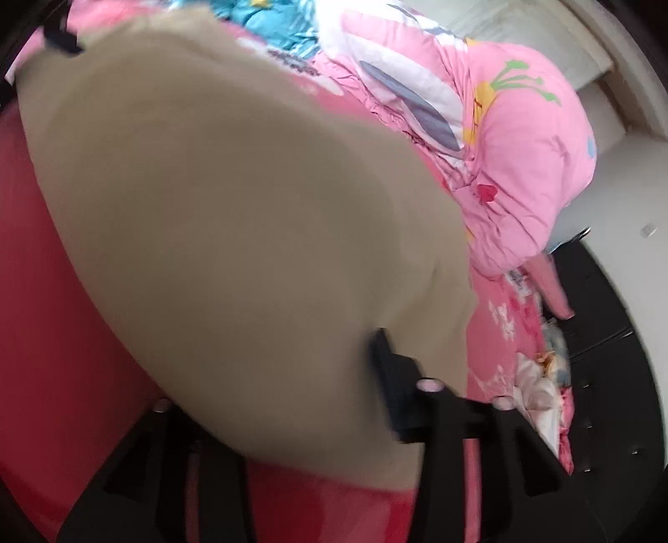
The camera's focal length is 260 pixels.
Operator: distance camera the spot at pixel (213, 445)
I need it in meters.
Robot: About 0.053 meters.
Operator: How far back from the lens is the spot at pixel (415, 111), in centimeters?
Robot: 38.2 centimeters or so.
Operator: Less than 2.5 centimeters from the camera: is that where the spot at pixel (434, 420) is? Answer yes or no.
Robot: no
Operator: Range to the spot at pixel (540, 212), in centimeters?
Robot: The depth is 28.2 centimeters.
